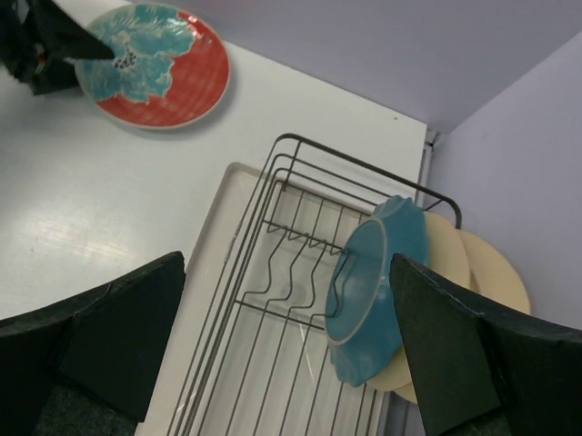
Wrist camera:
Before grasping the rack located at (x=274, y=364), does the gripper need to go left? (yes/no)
yes

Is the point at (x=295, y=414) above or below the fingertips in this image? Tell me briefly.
The point at (x=295, y=414) appears below the fingertips in the image.

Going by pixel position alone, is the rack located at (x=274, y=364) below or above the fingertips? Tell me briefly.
In the 2D image, the rack located at (x=274, y=364) is below the fingertips.

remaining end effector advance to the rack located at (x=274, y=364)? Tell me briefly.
Estimated 6.1 cm.

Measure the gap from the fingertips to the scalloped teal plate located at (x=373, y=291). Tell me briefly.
21.4 cm.

